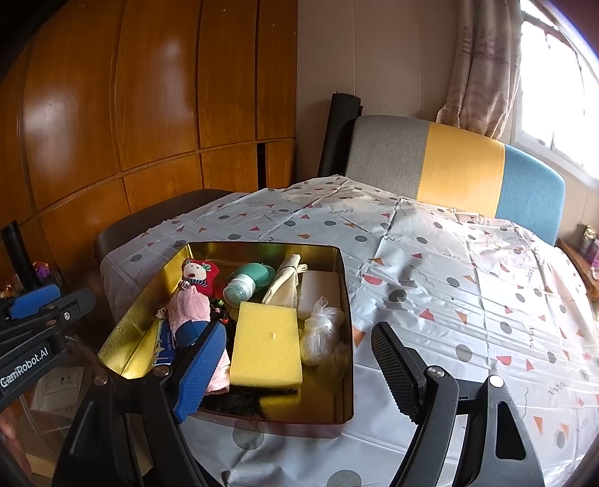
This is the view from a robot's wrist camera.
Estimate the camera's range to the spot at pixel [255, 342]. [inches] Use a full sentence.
Seen from the camera, the spot at pixel [255, 342] lies at a depth of 9in.
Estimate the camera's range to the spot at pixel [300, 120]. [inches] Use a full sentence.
Seen from the camera, the spot at pixel [300, 120] lies at a depth of 53in.
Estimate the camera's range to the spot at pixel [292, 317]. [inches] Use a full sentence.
Seen from the camera, the spot at pixel [292, 317] lies at a depth of 10in.
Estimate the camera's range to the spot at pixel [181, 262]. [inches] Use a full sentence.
Seen from the camera, the spot at pixel [181, 262] lies at a depth of 15in.
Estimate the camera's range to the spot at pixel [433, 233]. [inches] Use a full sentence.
Seen from the camera, the spot at pixel [433, 233] lies at a depth of 22in.
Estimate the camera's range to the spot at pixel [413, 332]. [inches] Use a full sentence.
Seen from the camera, the spot at pixel [413, 332] lies at a depth of 11in.
